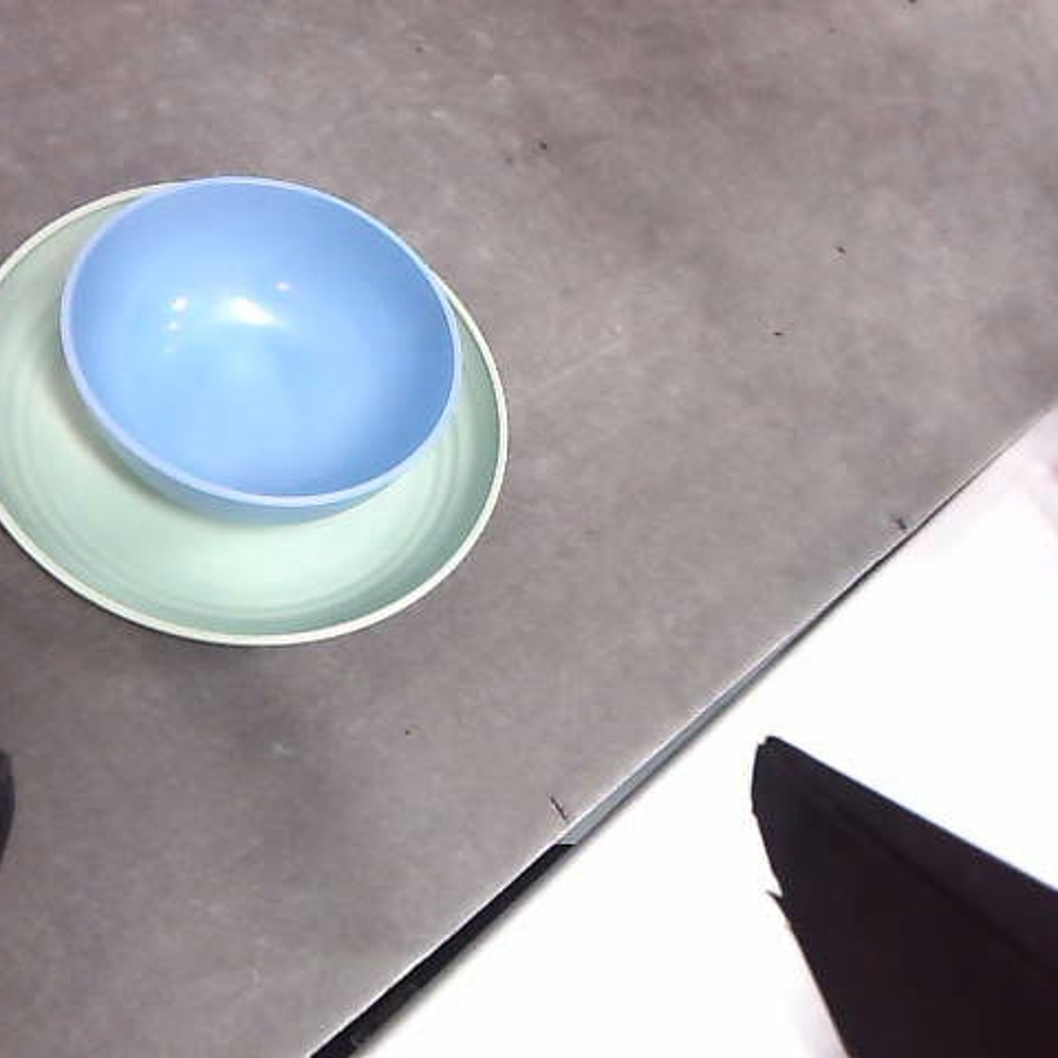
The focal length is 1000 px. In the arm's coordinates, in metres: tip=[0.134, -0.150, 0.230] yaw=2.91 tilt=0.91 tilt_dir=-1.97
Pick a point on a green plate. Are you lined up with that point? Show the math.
Green plate: at (190, 574)
Where the gripper would land if lowered vertically: (242, 979)
Gap right in the image ≈ -0.028 m
Gap up in the image ≈ 0.129 m
Image right, in the arm's axes = (cos(yaw), sin(yaw)) = (cos(2.91), sin(2.91)) = (-0.973, 0.230)
Image up, in the arm's axes = (-sin(yaw), cos(yaw)) = (-0.230, -0.973)
Move = gap right × image right + gap up × image up = -0.028 × (-0.973, 0.230) + 0.129 × (-0.230, -0.973) = (-0.002, -0.132) m
New position = tip + move = (0.134, -0.150) + (-0.002, -0.132) = (0.132, -0.282) m
Distance to move = √((-0.002)² + (-0.132)²) = 0.132 m
Lined up (within 0.02 m)? 0.132 ≥ 0.02, so no
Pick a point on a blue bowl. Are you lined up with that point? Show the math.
Blue bowl: at (261, 340)
Where the gripper would land if lowered vertically: (242, 979)
Gap right in the image ≈ -0.010 m
Gap up in the image ≈ 0.232 m
Image right, in the arm's axes = (cos(yaw), sin(yaw)) = (cos(2.91), sin(2.91)) = (-0.973, 0.230)
Image up, in the arm's axes = (-sin(yaw), cos(yaw)) = (-0.230, -0.973)
Move = gap right × image right + gap up × image up = -0.010 × (-0.973, 0.230) + 0.232 × (-0.230, -0.973) = (-0.044, -0.228) m
New position = tip + move = (0.134, -0.150) + (-0.044, -0.228) = (0.090, -0.378) m
Distance to move = √((-0.044)² + (-0.228)²) = 0.232 m
Lined up (within 0.02 m)? 0.232 ≥ 0.02, so no
